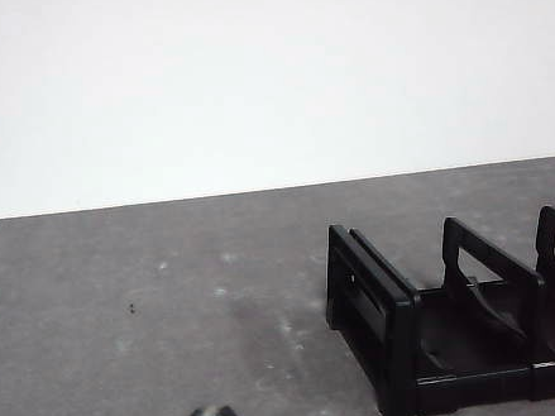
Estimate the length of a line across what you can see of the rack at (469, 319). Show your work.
Real size ≈ 12.1 cm
Edge pixels: (461, 222), (477, 404)
Apparent size = √((477 − 461)² + (404 − 222)²) = 183 px
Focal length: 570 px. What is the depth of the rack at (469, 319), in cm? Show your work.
Depth = focal length × real size / apparent size = 570 × 12.1 / 183 = 37.7 cm
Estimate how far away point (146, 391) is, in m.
0.374
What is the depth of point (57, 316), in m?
0.475
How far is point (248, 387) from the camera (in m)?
0.368
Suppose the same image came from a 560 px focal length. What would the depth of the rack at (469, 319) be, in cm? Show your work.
Depth = focal length × real size / apparent size = 560 × 12.1 / 183 = 37.0 cm
